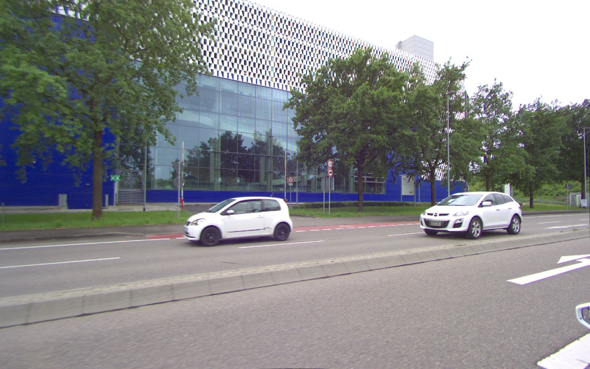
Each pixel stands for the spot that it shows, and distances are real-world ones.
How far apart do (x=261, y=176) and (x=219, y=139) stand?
37.1ft

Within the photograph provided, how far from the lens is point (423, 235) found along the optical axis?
1087 centimetres

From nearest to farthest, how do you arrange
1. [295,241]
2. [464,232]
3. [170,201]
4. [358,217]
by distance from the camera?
1. [295,241]
2. [464,232]
3. [358,217]
4. [170,201]

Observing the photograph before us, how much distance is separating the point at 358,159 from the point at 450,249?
20358 millimetres

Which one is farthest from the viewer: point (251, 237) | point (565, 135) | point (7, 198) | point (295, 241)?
point (565, 135)

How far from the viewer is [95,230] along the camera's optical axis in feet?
40.1

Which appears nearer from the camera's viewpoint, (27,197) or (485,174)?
(27,197)

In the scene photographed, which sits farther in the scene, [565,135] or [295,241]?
[565,135]

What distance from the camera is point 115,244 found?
29.8ft

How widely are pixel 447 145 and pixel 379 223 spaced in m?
16.7

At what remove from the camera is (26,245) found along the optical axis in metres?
8.85

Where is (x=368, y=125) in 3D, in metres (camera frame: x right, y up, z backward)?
(6.50, 5.39, -27.72)

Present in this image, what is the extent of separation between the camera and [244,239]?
995 centimetres

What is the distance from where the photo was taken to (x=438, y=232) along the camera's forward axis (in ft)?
38.6

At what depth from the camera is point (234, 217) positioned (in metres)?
9.51

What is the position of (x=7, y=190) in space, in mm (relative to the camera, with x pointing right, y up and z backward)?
(-24611, -308, -25668)

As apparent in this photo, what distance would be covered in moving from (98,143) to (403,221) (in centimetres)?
1805

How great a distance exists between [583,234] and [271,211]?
35.9ft

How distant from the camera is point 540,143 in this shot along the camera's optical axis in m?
40.7

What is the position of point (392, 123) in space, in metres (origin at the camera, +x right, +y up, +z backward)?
(7.98, 5.08, -25.39)

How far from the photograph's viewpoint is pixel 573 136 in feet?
148

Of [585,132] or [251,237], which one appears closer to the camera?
[251,237]

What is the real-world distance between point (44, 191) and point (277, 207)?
26.6 metres
